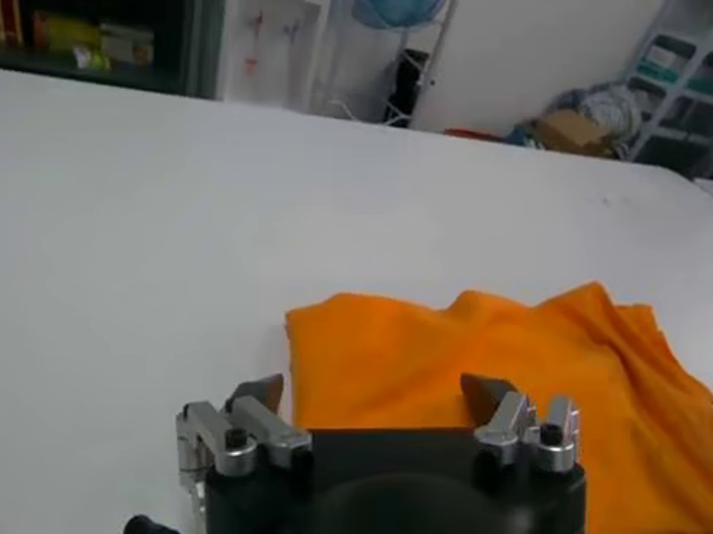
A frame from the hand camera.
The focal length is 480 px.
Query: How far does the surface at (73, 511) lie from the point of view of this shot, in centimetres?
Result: 17.7 cm
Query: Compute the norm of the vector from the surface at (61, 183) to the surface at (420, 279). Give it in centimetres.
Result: 26.8 cm
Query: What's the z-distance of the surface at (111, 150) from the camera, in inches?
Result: 15.3 in
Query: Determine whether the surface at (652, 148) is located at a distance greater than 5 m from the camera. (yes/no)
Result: no
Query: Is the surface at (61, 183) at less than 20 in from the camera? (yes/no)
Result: yes
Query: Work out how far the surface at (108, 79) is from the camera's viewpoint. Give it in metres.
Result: 1.318 m
